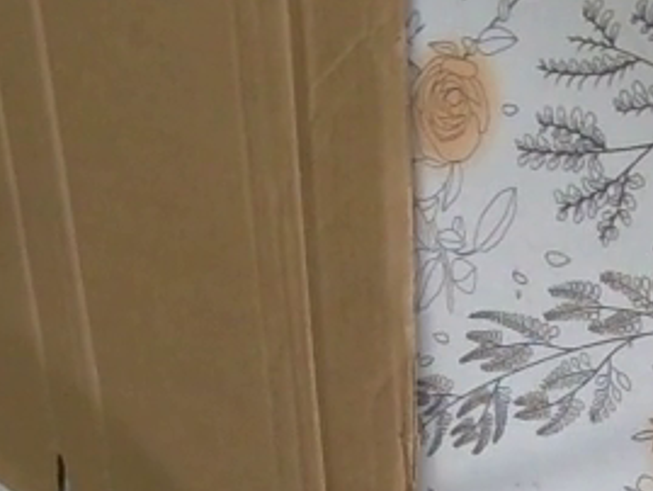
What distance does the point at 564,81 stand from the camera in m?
0.214

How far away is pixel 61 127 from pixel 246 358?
138 millimetres

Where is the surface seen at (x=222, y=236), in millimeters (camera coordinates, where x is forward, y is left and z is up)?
(334, 34, 2)

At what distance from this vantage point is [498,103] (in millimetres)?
229

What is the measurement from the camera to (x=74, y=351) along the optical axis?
44.4 cm

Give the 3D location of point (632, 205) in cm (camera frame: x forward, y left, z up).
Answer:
(20.4, -6.7, 0.9)

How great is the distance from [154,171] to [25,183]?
0.373 feet

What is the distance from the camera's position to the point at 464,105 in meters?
0.238

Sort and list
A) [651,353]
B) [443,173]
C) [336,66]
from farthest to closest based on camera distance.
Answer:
1. [336,66]
2. [443,173]
3. [651,353]

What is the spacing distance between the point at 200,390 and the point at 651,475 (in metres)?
0.198

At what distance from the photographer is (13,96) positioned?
0.440 metres

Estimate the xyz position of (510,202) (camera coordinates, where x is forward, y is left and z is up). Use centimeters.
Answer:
(23.1, -4.5, 1.0)

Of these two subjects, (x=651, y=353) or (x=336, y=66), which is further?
(x=336, y=66)

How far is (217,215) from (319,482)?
0.316ft

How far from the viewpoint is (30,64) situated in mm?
421

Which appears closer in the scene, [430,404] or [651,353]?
[651,353]

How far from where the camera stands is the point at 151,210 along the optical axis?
0.367m

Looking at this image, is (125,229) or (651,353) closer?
(651,353)

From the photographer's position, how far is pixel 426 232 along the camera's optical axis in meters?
0.255

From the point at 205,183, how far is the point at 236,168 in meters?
0.022

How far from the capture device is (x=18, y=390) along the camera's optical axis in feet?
1.651

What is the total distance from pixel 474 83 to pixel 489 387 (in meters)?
0.077

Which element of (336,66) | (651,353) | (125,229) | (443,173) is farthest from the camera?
(125,229)
